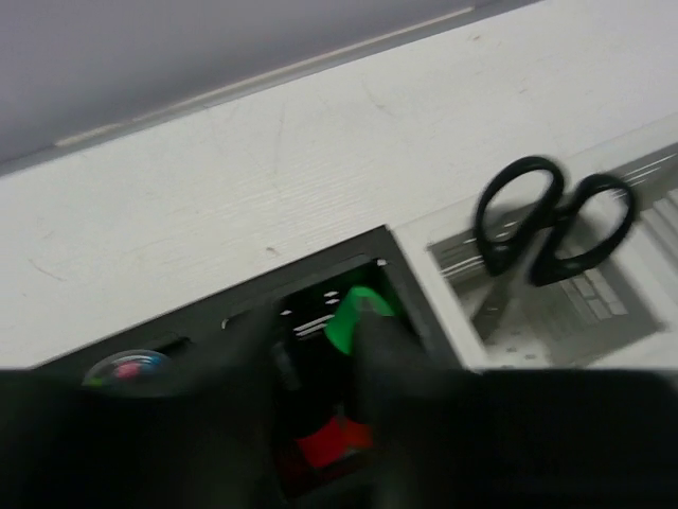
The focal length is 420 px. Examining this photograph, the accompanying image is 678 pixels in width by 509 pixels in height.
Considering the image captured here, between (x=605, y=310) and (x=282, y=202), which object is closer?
(x=605, y=310)

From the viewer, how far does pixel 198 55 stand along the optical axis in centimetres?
38.8

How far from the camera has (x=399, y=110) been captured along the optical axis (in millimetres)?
388

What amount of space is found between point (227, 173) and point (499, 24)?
319 millimetres

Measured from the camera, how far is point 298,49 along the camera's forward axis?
42.4cm

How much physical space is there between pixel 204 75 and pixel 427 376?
41.6cm

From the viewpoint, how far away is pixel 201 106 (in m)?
0.407

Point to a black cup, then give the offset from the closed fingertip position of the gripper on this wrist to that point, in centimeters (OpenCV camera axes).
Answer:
(319,260), offset (0.0, -1.6, 4.3)

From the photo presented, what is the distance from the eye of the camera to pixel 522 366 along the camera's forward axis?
26.9 cm

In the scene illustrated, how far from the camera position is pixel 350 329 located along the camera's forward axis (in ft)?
0.676

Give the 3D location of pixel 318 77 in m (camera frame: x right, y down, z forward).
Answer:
(-0.013, -0.179, 0.410)

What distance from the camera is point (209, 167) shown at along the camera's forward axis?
376mm

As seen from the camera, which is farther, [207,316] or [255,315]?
[207,316]

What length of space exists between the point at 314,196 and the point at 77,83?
0.236m

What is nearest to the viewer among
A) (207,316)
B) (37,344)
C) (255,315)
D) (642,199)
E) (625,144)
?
(255,315)

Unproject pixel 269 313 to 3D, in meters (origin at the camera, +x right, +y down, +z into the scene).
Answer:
(-0.020, 0.018, 0.139)

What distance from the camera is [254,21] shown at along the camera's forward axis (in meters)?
0.380

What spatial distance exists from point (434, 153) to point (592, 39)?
0.216 meters
